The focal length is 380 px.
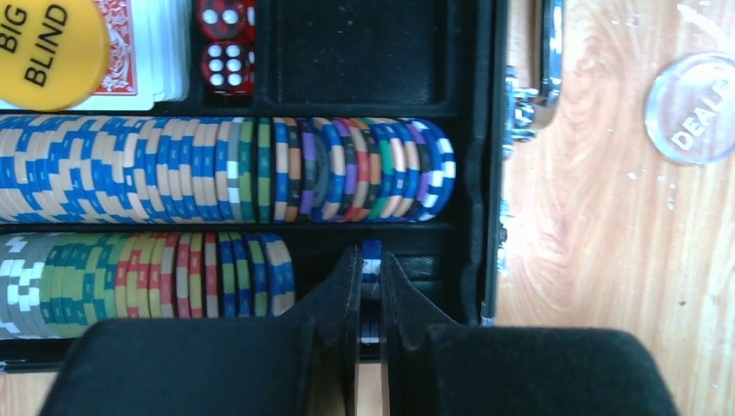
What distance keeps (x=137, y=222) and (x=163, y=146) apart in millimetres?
32

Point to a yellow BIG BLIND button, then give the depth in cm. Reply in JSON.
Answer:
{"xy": [39, 39], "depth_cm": 12.7}

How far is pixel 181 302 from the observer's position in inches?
5.04

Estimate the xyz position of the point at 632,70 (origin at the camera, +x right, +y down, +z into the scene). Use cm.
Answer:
(12.0, -6.5, 17.1)

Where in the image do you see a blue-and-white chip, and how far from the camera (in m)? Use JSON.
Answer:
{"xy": [371, 250], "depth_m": 0.140}

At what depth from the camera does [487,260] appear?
0.14 m

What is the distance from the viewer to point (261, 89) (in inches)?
5.55

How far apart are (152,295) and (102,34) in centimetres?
9.2

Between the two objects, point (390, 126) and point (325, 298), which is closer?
point (325, 298)

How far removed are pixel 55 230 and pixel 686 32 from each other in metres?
0.28

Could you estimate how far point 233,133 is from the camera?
125 millimetres

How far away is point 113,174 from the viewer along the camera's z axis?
0.12 metres

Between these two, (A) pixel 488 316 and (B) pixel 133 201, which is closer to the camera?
(B) pixel 133 201

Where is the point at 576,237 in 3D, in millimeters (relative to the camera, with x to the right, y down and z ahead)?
(98, 12, 180)

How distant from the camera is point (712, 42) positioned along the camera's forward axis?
0.561 ft

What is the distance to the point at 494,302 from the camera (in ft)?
0.48

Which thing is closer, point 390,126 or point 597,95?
point 390,126

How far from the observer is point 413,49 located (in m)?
0.16

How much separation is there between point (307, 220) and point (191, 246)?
0.139ft
